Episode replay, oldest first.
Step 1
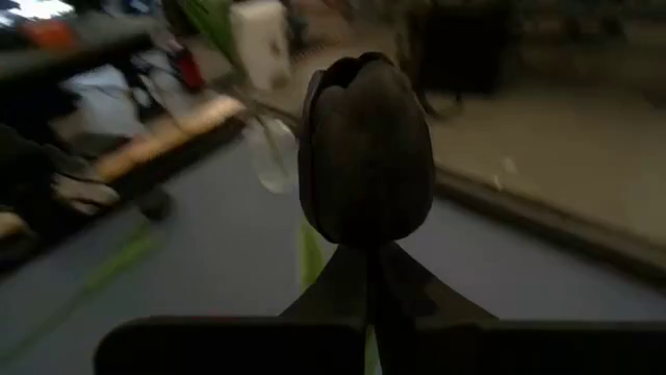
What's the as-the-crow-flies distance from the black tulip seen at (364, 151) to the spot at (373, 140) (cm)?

About 0.3 centimeters

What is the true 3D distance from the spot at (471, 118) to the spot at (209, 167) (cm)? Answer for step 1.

About 206.2 centimeters

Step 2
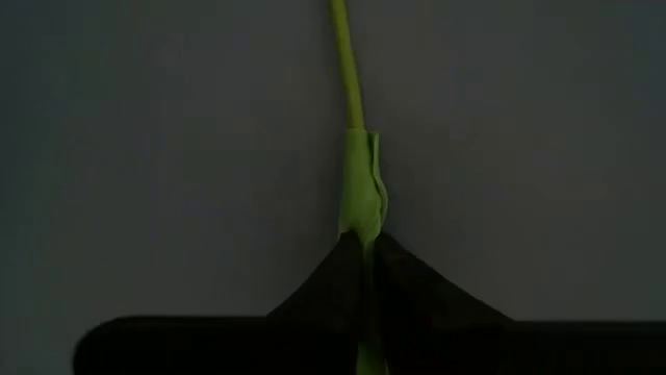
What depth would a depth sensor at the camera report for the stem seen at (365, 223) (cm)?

About 10.5 centimeters

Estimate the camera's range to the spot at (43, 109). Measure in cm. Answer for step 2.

About 11.4 centimeters

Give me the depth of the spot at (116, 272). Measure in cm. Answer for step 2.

About 11.8 centimeters

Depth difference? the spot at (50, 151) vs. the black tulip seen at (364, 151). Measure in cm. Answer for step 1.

About 36.6 centimeters

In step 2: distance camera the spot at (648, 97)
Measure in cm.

About 10.3 centimeters

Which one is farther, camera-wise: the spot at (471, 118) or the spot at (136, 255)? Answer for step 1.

The spot at (471, 118)

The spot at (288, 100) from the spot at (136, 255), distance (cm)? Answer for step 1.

About 240.7 centimeters

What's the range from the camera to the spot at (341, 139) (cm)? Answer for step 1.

About 8.8 centimeters

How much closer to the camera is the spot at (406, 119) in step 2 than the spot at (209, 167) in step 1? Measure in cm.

46.7 centimeters

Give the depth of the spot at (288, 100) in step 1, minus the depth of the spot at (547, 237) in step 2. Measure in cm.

259.6 centimeters

